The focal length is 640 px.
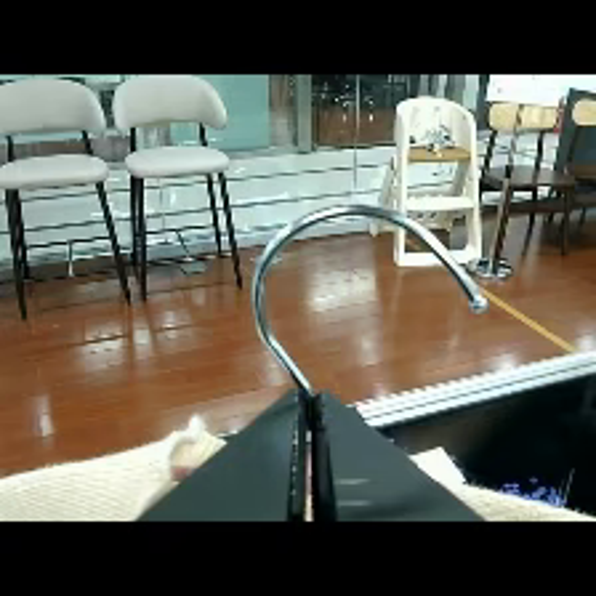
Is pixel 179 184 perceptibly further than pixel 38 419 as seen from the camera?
Yes

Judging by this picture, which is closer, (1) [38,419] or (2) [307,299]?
(1) [38,419]

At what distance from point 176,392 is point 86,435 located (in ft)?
1.077

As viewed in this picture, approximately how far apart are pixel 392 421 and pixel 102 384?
1.371 metres

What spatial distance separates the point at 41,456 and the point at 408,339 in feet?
4.522

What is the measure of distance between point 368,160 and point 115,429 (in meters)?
2.311

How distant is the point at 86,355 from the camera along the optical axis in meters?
2.307

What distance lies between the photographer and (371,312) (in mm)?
2667

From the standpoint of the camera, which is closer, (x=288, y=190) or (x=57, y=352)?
(x=57, y=352)

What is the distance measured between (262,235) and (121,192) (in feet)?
2.574

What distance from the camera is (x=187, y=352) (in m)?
2.345

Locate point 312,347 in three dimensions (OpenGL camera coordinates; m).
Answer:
(0.099, -0.149, -2.408)

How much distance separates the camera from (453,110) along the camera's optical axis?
121.75 inches

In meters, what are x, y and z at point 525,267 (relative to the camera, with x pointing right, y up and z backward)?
(1.172, 0.199, -3.122)

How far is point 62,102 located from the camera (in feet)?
8.383

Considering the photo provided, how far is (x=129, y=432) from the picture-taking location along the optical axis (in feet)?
6.302

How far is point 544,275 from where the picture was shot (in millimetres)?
3035

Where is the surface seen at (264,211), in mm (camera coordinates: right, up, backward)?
(-116, 518, -3425)

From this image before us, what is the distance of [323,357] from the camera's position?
233.6cm

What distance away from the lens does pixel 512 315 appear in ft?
8.734

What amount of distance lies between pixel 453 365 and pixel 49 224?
191.4 centimetres
